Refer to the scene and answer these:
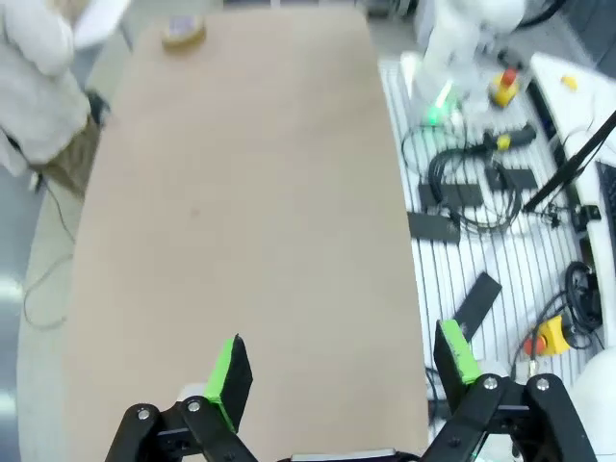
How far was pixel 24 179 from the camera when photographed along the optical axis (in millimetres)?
1675

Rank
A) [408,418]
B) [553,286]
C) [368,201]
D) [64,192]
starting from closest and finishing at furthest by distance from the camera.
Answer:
[408,418] → [368,201] → [553,286] → [64,192]

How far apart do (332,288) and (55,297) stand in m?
1.582

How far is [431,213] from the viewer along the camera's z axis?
0.717 meters

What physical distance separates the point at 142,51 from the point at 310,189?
1.926 feet

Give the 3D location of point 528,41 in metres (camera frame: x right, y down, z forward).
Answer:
(1.809, -1.572, 2.102)

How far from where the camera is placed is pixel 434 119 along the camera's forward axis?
0.807m

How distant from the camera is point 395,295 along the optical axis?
1.698 feet

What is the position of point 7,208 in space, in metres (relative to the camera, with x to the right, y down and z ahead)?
(-1.878, -0.170, 1.603)

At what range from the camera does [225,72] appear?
684 millimetres

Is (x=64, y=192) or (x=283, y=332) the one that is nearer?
(x=283, y=332)

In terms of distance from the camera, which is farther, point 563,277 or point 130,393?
point 563,277

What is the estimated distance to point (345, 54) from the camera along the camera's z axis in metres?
0.697

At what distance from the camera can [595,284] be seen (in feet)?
2.082

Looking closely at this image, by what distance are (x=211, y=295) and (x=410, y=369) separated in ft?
1.056

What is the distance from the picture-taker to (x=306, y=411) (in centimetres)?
45.7

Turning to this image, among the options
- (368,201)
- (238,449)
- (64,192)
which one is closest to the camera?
(238,449)

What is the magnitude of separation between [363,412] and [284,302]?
202 mm

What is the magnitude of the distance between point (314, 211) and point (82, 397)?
0.510 m

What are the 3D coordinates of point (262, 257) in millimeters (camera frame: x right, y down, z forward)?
(-69, 34, 541)

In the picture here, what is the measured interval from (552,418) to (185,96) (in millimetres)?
758

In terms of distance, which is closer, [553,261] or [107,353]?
[107,353]

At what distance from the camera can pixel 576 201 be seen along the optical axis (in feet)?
2.444
